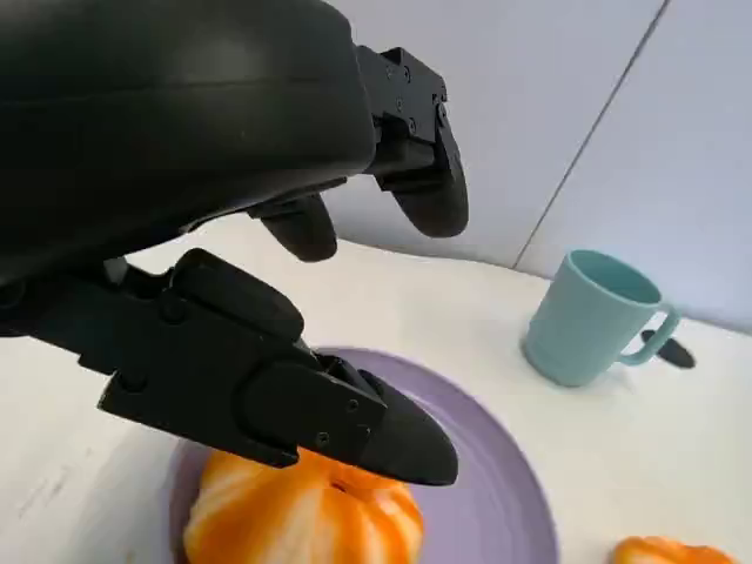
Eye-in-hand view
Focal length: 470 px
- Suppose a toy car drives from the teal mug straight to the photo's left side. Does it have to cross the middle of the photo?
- yes
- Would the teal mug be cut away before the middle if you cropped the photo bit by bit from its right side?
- yes
